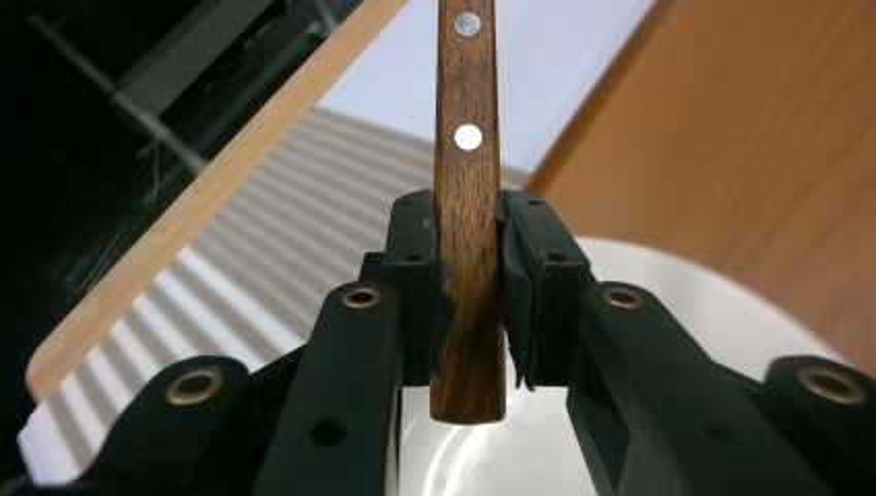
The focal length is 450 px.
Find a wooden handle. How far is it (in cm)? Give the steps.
Pixel: (470, 383)
Endpoints: (434, 211), (494, 211)
Size in pixels = 494 - 434 = 60 px
Physical size ~ 1.4 cm
Distance from the camera = focal length * physical size / size in pixels = 450 * 1.4 / 60 = 10.5 cm
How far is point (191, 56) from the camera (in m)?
1.505
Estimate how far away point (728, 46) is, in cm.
25.4
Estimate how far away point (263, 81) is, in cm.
184.3
